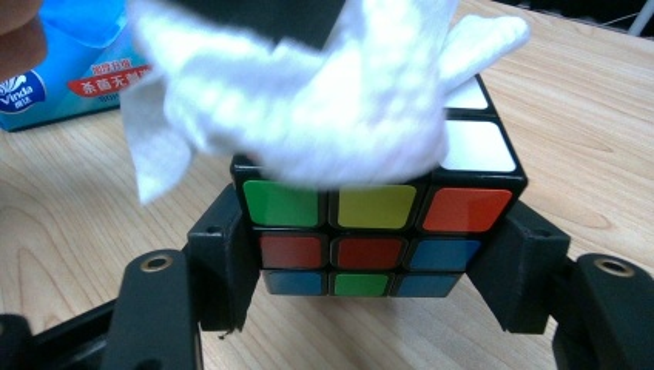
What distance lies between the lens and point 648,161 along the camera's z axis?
0.662ft

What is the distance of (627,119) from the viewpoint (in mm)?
229

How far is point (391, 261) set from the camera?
0.09 metres

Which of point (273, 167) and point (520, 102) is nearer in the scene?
point (273, 167)

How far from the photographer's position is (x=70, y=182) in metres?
0.20

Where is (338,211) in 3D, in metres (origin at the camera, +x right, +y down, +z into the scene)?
(0.003, 0.006, 0.072)

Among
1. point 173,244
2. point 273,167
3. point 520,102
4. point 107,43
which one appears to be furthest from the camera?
point 520,102

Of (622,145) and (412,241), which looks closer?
(412,241)

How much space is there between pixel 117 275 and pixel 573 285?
17.7 centimetres

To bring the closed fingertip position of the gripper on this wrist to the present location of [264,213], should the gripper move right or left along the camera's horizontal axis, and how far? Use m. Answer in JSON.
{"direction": "left", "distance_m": 0.022}

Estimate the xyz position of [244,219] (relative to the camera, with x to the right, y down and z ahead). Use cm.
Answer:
(-1.8, 0.8, 7.5)

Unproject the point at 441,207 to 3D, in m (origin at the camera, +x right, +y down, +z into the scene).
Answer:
(0.024, 0.005, 0.070)

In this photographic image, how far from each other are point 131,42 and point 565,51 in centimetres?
35.3

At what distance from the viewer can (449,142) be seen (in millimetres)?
68

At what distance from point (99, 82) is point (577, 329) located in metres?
0.29

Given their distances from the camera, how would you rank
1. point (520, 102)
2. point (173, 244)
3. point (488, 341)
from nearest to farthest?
1. point (488, 341)
2. point (173, 244)
3. point (520, 102)

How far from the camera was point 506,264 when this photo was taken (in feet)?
0.24

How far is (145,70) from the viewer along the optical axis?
9.45 inches

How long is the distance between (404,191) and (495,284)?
34mm

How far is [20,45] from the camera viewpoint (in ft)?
0.36

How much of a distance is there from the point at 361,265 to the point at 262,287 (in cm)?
8.0

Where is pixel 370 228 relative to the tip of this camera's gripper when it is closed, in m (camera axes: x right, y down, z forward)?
(0.001, 0.003, -0.037)

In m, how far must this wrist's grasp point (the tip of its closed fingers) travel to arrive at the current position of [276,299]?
0.07

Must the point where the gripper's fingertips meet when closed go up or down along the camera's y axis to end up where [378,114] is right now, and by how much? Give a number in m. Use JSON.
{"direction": "up", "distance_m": 0.021}

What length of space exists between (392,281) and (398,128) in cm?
4.5

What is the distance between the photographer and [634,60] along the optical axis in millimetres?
283

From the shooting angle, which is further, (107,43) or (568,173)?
(107,43)
